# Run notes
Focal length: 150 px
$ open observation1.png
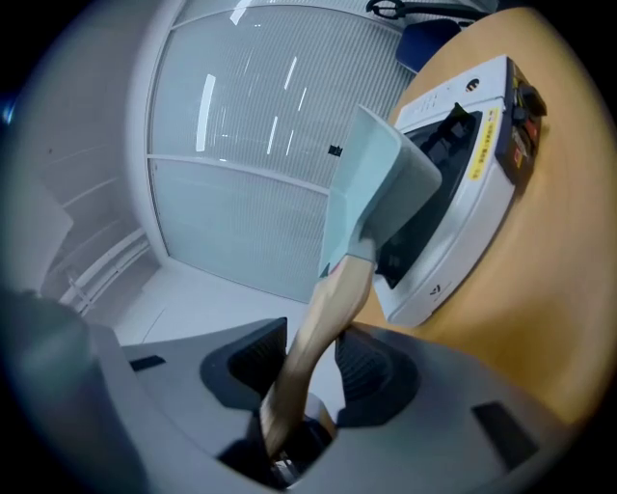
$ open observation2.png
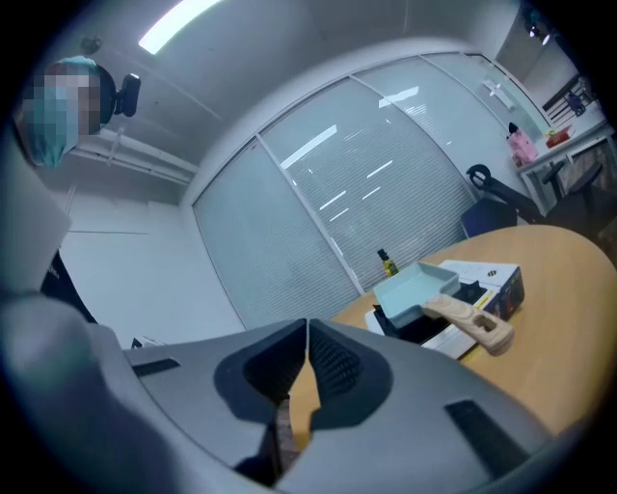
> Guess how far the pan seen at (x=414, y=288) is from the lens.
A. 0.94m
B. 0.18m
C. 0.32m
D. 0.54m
C
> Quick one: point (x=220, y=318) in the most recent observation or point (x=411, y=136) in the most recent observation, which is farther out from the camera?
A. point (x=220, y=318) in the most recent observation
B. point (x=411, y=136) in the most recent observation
A
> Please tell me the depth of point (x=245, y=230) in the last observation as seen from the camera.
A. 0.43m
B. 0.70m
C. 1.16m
C
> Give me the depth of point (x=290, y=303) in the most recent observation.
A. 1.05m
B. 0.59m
A
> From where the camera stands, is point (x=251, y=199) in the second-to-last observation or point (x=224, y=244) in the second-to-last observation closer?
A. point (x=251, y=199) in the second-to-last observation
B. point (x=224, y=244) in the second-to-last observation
A
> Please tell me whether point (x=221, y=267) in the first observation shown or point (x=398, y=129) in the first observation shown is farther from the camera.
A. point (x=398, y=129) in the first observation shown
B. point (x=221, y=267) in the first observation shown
B
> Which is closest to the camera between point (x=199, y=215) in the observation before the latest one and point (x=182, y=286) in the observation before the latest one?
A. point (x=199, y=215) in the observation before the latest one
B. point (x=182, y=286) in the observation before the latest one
A
